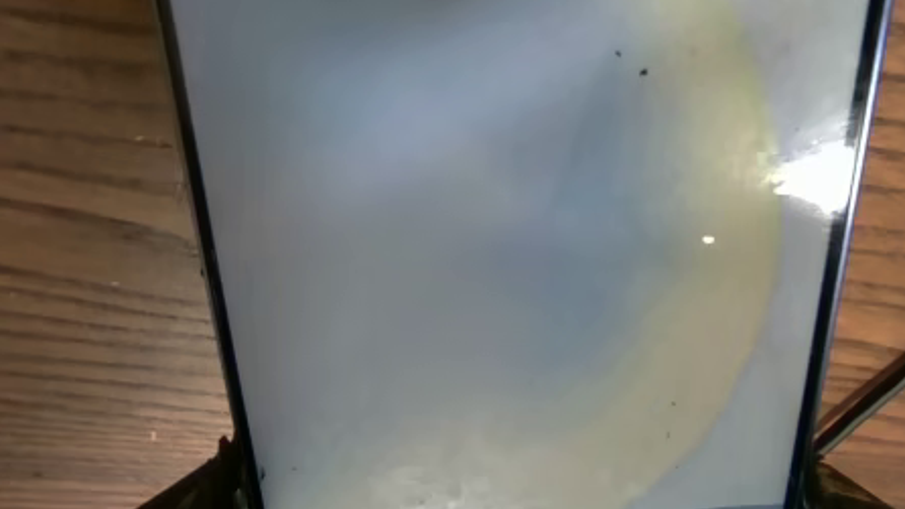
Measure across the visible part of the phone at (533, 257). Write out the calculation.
Real size ≈ 7.9 cm
Opposite edges: (203, 257), (843, 257)
Size in pixels = 843 - 203 = 640 px
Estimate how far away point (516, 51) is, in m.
0.071
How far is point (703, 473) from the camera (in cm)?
9.0
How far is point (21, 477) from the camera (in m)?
0.146
